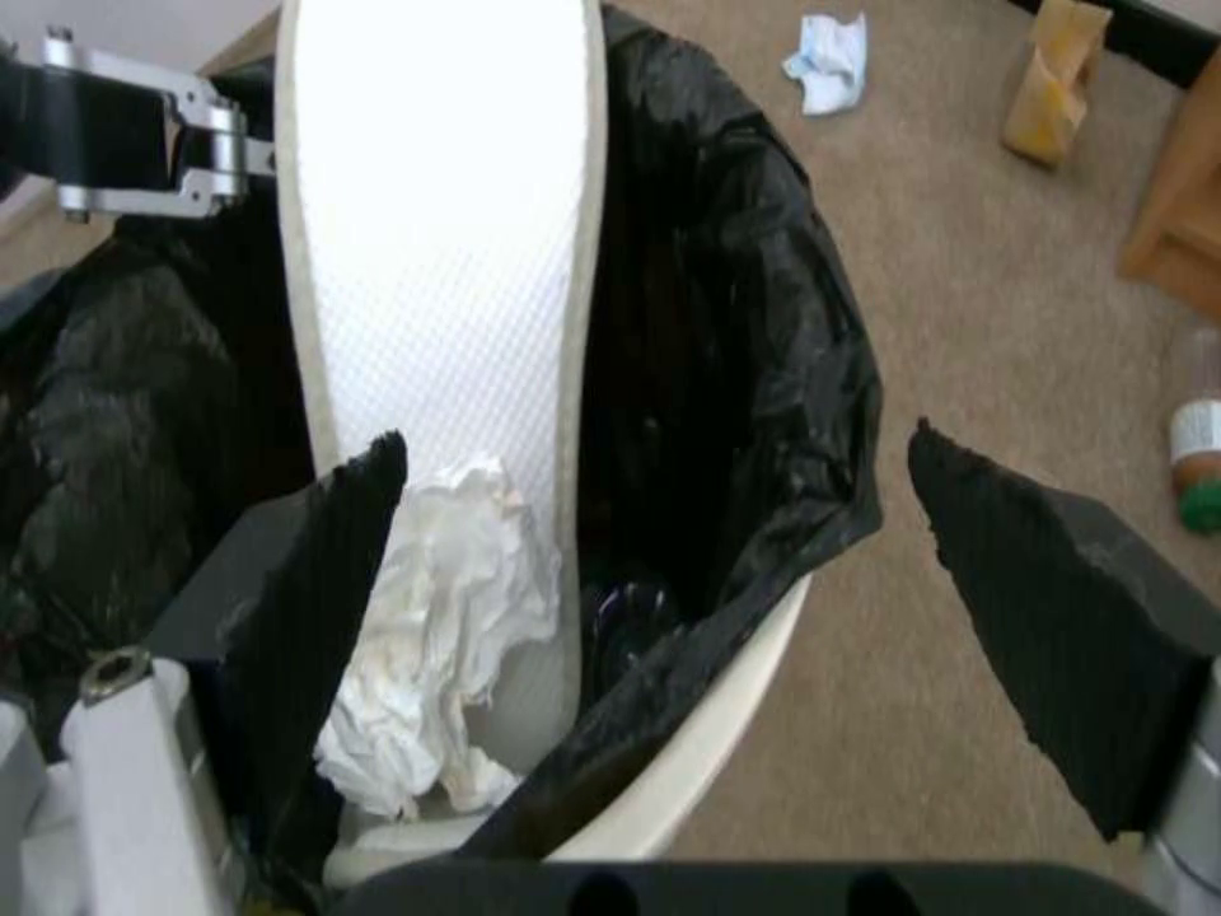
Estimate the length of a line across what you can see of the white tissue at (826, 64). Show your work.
Actual size ≈ 10.4 cm
Edges: (784, 66), (865, 63)
Size in pixels = √((865 − 784)² + (66 − 63)²) = 81 px
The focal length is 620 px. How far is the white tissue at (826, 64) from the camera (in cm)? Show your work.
Depth = focal length × actual size ÷ size in pixels = 620 × 10.4 ÷ 81 = 79.6 cm
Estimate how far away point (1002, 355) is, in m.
0.665
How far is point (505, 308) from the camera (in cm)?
20.8
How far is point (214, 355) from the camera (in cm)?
23.4
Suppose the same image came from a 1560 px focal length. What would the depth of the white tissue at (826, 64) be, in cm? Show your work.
Depth = focal length × actual size ÷ size in pixels = 1560 × 10.4 ÷ 81 = 200.3 cm
